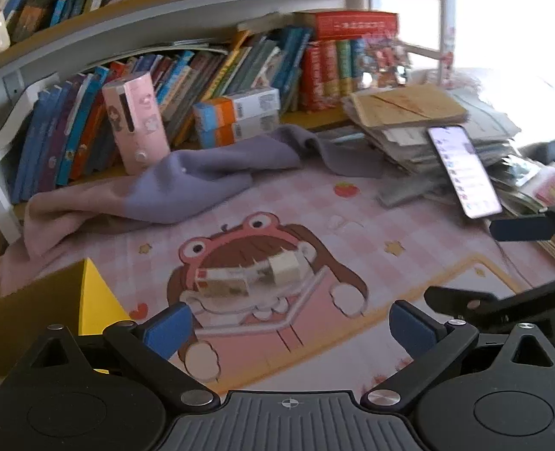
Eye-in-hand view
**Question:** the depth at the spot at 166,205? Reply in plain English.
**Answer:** 42.4 cm, roughly.

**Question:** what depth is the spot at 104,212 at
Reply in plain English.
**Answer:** Close to 40.4 cm.

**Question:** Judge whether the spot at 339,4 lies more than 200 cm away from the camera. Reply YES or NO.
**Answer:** NO

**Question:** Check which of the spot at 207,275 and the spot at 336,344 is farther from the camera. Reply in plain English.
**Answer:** That would be the spot at 207,275.

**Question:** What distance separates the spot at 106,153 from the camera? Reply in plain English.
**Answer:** Somewhere near 51.7 cm.

